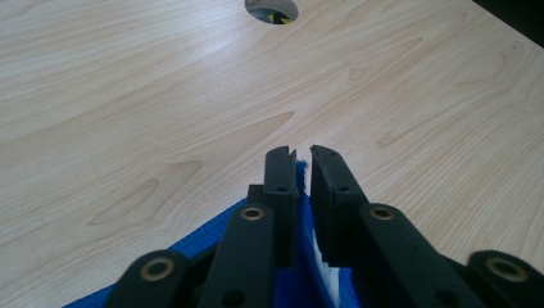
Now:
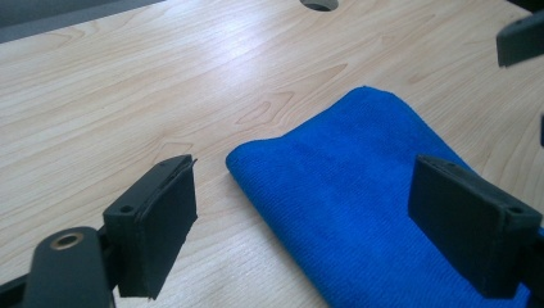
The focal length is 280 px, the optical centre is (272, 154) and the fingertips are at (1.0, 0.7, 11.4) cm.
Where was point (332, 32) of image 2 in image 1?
[282, 58]
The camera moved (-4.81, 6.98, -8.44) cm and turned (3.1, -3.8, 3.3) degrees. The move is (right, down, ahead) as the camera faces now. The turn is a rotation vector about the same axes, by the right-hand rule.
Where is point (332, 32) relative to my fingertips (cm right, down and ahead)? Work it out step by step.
In image 1: (282, 58)
Lens distortion: small
Without the rotation = (282, 58) rotated by (-3.1, 3.8, -3.3) degrees = (295, 73)
Shift in y = 73 - 32 = 41 px
Pixels from centre = 73 - 154 = -81 px
Depth = (focal length · move down - pixels from centre · move ahead) / shift = (280 · 6.98 - (-81) · (-8.44)) / 41 = (1954.4 - 683.64) / 41 = 1270.76 / 41 = 31.0 cm
Right of the camera = (x - centre x) · depth / focal length = (332 - 272) · 31.0 / 280 = 6.6 cm
Down from the camera = (y - centre y) · depth / focal length = (32 - 154) · 31.0 / 280 = -13.5 cm
Offset = (right, down, depth) - fingertips = (6.6, -13.5, 31.0) - (1.0, 0.7, 11.4) = (5.6, -14.2, 19.6) cm
Between the fingers? no
